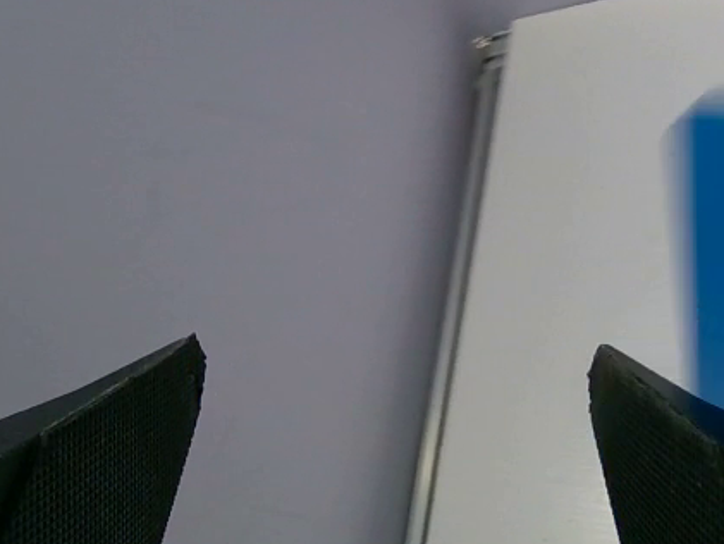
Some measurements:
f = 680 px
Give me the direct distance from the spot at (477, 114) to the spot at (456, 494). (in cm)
38.6
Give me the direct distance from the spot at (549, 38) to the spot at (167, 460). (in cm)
63.9
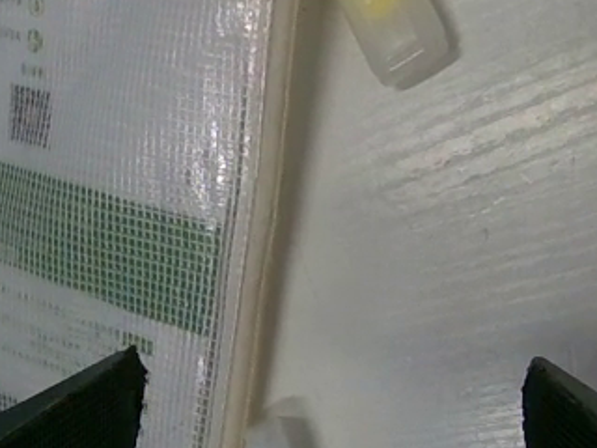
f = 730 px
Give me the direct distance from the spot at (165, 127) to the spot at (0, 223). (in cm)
8.8
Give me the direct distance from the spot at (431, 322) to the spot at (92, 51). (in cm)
14.1
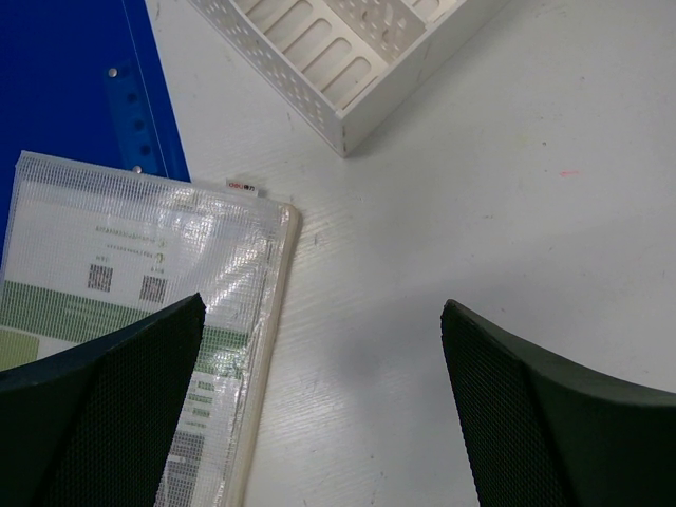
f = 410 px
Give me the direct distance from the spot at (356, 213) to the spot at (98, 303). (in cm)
22.2
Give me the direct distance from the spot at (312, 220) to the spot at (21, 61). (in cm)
28.1
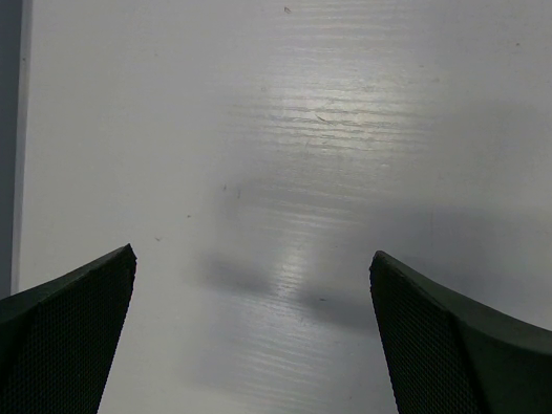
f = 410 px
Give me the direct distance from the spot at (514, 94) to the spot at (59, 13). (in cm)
23.6
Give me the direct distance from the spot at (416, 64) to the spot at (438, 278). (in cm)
9.7
